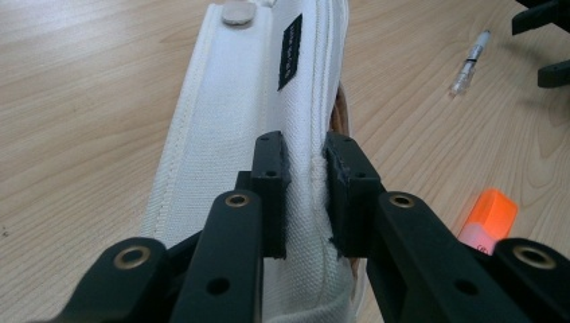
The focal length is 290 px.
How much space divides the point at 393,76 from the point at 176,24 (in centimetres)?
19.8

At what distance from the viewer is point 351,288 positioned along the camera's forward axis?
0.093m

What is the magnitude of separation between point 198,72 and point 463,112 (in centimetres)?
23.6

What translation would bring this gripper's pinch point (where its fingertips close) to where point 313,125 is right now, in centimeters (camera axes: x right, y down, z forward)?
(0.1, -1.6, 0.1)

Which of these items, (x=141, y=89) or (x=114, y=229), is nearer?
(x=114, y=229)

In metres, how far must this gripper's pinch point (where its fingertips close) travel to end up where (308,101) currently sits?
0.028

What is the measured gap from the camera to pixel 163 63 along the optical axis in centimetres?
21.9

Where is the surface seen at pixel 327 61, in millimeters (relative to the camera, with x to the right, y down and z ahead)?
(19, -46, 132)

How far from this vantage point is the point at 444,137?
245mm

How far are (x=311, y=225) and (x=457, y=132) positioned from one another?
218 millimetres

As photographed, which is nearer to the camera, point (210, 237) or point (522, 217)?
point (210, 237)

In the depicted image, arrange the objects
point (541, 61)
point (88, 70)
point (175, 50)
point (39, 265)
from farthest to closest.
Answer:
point (541, 61) → point (175, 50) → point (88, 70) → point (39, 265)

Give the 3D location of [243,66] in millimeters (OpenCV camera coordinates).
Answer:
(-30, -70, 215)

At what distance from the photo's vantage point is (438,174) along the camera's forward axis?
0.223 meters

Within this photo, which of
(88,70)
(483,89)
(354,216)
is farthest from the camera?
(483,89)

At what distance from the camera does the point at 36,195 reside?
15.4 cm

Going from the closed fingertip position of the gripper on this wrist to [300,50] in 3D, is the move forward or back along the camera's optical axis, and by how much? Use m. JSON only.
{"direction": "forward", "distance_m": 0.025}

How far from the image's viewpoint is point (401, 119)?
0.245 meters

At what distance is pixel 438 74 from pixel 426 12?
113mm

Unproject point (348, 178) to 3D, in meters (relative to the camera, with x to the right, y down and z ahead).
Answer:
(0.017, 0.005, 0.080)

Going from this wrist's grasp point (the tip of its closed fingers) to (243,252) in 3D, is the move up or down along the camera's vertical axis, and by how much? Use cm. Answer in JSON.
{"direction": "down", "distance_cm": 1.6}

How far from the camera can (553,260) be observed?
0.058m

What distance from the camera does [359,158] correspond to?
9.2cm

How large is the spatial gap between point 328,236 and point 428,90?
0.773ft

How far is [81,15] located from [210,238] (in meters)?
0.254

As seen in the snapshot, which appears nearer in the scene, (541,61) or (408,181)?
(408,181)

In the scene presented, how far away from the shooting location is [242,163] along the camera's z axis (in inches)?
7.03
